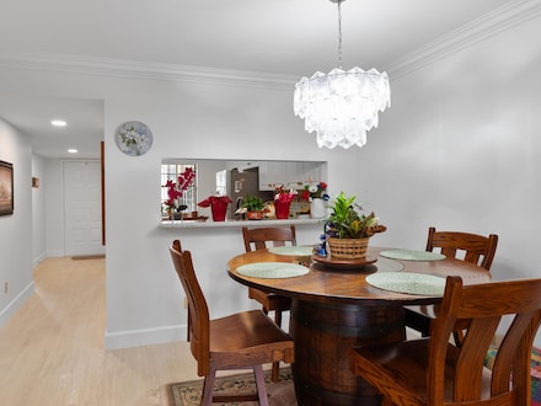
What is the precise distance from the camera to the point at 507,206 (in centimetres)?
254

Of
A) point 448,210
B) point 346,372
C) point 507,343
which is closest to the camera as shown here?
point 507,343

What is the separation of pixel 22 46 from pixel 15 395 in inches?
93.9

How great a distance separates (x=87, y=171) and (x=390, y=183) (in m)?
5.90

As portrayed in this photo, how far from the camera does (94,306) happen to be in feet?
13.1

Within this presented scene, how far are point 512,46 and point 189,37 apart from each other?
2078mm

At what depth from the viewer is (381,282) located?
1.68 metres

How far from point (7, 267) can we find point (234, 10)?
331 centimetres

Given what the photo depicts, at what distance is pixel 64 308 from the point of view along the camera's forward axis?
3.91 metres

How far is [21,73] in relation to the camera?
2725 millimetres

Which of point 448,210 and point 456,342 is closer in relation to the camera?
point 456,342

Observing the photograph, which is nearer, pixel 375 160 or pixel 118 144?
pixel 118 144

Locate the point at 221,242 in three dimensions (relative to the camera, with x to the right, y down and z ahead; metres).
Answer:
(-0.45, 0.36, 3.37)

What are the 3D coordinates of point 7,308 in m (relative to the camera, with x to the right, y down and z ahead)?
(-2.62, 1.05, 3.50)

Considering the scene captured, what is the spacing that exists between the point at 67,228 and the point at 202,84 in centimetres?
524

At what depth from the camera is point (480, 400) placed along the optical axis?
128 cm

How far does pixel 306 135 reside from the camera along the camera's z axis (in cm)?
368

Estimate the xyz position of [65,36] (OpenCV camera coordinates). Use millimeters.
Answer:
(-1417, -1152, 2441)

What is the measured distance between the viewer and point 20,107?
10.0ft

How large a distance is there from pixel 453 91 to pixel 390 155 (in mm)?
789

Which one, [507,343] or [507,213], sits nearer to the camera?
[507,343]

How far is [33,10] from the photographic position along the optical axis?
6.84 feet

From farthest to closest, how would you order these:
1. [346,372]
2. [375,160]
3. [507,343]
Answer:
[375,160] → [346,372] → [507,343]
